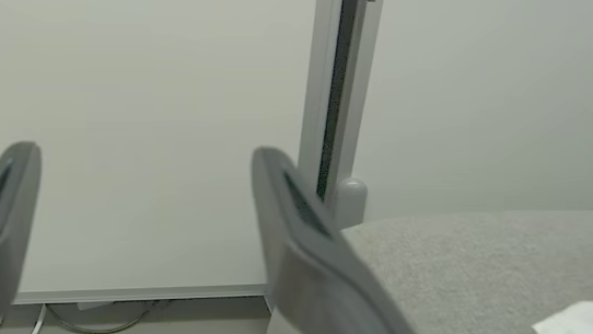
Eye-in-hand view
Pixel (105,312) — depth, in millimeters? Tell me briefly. The range from the camera to pixel (105,312) is 777 millimeters.
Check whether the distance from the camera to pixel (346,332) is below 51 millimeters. no
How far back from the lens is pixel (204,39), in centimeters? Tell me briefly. Measured from the camera, pixel (204,39) is 58.9 centimeters away.
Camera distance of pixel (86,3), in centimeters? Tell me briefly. From the viewpoint of this photo, pixel (86,3) is 53.1 centimeters away.
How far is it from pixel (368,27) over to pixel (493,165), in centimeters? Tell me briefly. As the crow flies, pixel (368,27) to pixel (493,165) is 26.8 centimeters.
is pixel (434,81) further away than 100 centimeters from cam no
